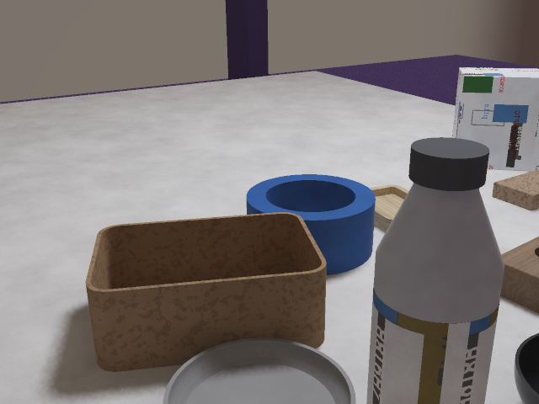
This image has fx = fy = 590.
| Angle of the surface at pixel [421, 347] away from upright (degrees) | 0 |
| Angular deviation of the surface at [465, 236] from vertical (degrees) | 23 |
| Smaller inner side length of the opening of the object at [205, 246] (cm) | 9.2 |
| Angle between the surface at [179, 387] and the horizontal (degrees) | 61 |
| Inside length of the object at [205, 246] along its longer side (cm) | 14.1 |
